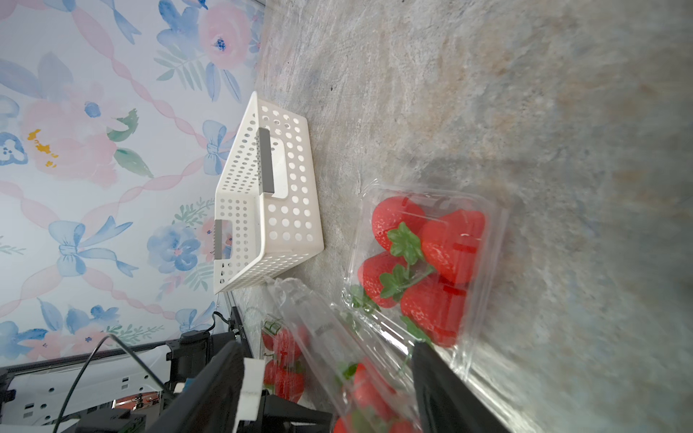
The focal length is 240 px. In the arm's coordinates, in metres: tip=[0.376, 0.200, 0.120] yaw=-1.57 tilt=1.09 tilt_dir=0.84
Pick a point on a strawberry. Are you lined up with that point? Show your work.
Strawberry: pixel (451, 235)
Going straight down, the gripper lands at: (443, 326)
Gap right in the picture ≈ 0.009 m
Gap up in the picture ≈ 0.049 m
Picture right, in the arm's axes = (cos(yaw), sin(yaw)) = (cos(-1.57), sin(-1.57)) = (0.001, -1.000)
Picture up, in the arm's axes = (-sin(yaw), cos(yaw)) = (1.000, 0.001)
Move = gap right * picture right + gap up * picture up = 0.009 * (0.001, -1.000) + 0.049 * (1.000, 0.001) = (0.049, -0.009) m
Target = tip + move = (0.376, 0.200) + (0.049, -0.009) = (0.425, 0.191) m
Length of the move = sqrt(0.049^2 + (-0.009)^2) = 0.050 m
Lined up (within 0.02 m)? 0.050 >= 0.02, so no
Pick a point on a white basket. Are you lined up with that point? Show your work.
White basket: pixel (265, 197)
Going straight down, the gripper lands at: (443, 326)
Gap right in the picture ≈ -0.172 m
Gap up in the picture ≈ 0.098 m
Picture right, in the arm's axes = (cos(yaw), sin(yaw)) = (cos(-1.57), sin(-1.57)) = (0.001, -1.000)
Picture up, in the arm's axes = (-sin(yaw), cos(yaw)) = (1.000, 0.001)
Move = gap right * picture right + gap up * picture up = -0.172 * (0.001, -1.000) + 0.098 * (1.000, 0.001) = (0.098, 0.172) m
Target = tip + move = (0.376, 0.200) + (0.098, 0.172) = (0.474, 0.372) m
Length of the move = sqrt(0.098^2 + 0.172^2) = 0.198 m
Lined up (within 0.02 m)? 0.198 >= 0.02, so no
